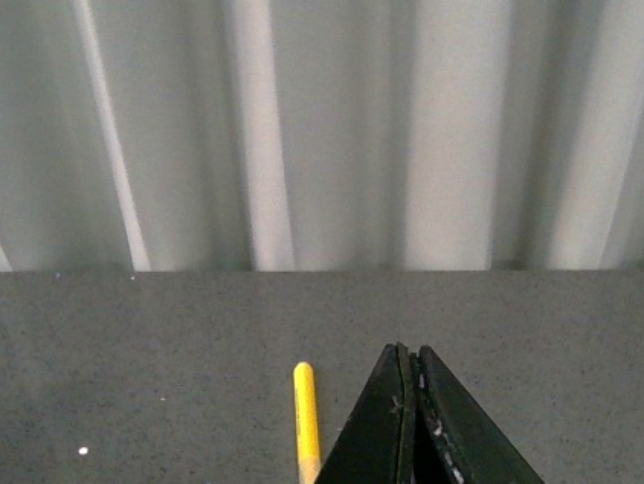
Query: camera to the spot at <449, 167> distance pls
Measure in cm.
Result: 58 cm from the camera.
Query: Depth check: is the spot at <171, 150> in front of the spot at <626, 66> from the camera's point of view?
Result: no
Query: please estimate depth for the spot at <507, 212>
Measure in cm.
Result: 64 cm, roughly.
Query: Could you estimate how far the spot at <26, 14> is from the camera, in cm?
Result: 55 cm or so.
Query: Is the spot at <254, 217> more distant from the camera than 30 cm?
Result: yes
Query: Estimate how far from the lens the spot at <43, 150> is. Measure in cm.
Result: Maybe 62 cm.
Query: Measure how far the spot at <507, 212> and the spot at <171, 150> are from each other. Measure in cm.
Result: Around 35 cm.
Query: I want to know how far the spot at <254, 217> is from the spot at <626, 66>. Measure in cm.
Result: Best guess: 38 cm.
